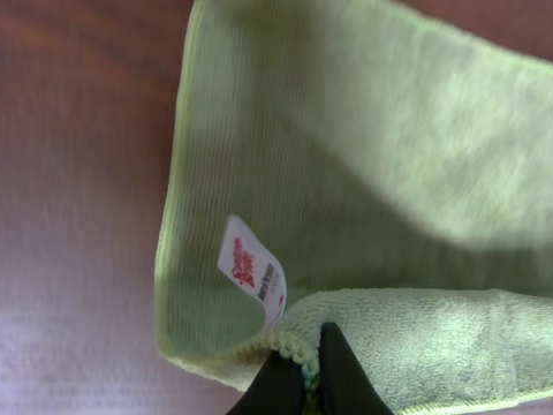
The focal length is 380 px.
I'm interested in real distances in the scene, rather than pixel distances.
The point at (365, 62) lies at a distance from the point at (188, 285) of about 14.4 centimetres.
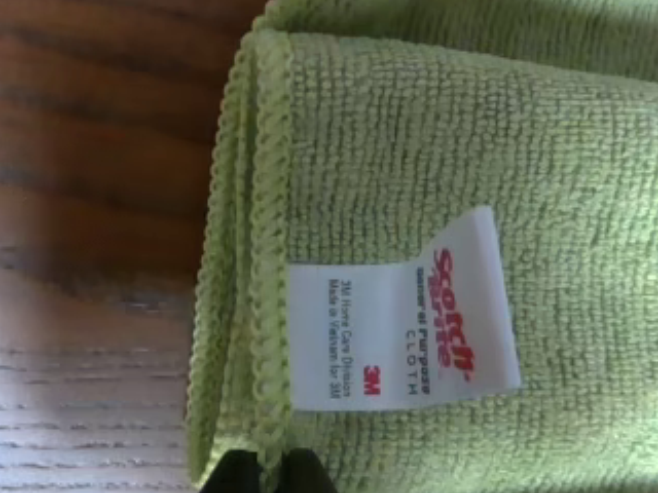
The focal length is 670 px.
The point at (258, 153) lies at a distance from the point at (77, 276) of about 4.6 centimetres.
